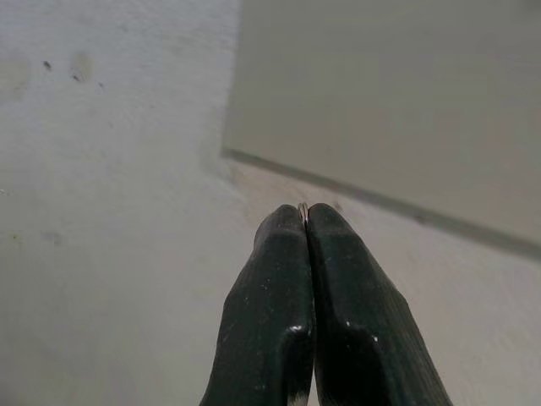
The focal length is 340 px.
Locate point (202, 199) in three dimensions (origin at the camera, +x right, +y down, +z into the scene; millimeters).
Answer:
(-54, -1, 276)

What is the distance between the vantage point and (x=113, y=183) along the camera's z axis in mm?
316

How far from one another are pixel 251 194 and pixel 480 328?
0.564ft

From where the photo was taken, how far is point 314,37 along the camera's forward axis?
0.197 metres

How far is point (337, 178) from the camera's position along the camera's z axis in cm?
22.1

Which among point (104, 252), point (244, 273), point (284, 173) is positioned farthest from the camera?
point (104, 252)

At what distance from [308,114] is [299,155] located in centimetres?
2.7

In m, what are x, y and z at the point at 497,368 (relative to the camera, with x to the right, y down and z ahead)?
(0.144, 0.106, 0.218)

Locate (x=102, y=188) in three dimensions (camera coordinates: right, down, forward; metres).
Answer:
(-0.158, -0.011, 0.325)

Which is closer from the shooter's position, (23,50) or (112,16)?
(112,16)

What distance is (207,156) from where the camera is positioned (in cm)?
26.0

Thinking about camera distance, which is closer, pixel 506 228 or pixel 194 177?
pixel 506 228

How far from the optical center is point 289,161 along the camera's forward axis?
0.231 meters

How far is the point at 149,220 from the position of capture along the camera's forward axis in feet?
1.022

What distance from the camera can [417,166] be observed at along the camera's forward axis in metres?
0.197

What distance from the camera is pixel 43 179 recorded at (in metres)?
0.361

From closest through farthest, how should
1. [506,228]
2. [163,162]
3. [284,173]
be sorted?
[506,228] → [284,173] → [163,162]

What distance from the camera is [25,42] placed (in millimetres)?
303

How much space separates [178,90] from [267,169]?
8.8cm

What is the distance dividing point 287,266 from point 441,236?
17.1cm

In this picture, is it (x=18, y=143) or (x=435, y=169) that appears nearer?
(x=435, y=169)

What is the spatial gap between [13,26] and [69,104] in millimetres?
82

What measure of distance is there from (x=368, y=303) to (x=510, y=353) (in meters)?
0.214
